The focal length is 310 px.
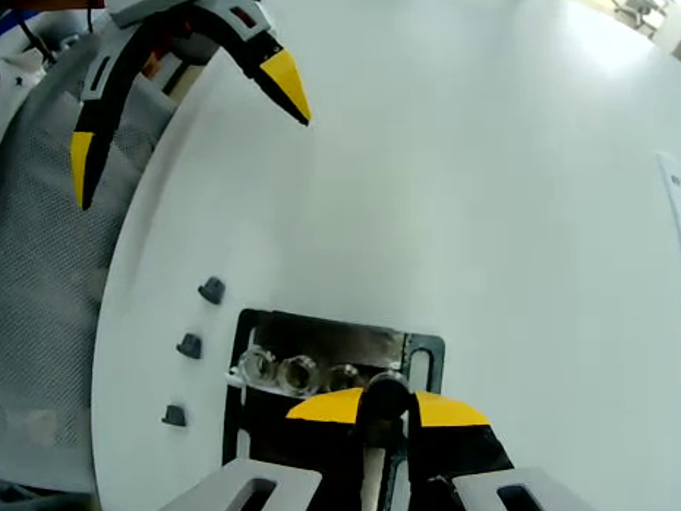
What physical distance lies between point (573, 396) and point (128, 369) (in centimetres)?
34.8

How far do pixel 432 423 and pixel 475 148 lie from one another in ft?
0.74

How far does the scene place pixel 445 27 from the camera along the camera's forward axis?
0.977 ft

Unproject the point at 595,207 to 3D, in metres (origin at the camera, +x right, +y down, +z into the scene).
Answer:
(0.223, -0.041, 0.204)

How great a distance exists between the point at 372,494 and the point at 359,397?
0.321 ft

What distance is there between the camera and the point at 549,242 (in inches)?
7.88

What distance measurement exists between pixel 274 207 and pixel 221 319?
9.3cm

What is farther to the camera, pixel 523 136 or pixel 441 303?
pixel 523 136

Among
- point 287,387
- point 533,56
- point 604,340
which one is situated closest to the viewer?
point 287,387

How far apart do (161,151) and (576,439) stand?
0.45 meters

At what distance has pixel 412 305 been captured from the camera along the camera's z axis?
199mm

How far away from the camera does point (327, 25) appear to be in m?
0.31

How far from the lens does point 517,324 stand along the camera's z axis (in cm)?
18.5

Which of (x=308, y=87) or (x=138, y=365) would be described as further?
(x=308, y=87)

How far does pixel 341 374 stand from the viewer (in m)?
0.14

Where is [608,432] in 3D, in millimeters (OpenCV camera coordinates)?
(201, 145, 144)

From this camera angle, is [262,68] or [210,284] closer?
[262,68]

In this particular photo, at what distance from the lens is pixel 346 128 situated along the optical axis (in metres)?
0.25

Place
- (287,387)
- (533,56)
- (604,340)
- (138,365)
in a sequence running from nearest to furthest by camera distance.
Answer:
(287,387) < (604,340) < (138,365) < (533,56)

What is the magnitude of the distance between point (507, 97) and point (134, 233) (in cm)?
38.5

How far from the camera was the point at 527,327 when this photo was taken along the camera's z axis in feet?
0.60

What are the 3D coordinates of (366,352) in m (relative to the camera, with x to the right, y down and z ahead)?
(0.012, 0.049, 0.150)

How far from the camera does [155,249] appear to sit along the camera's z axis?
0.770ft
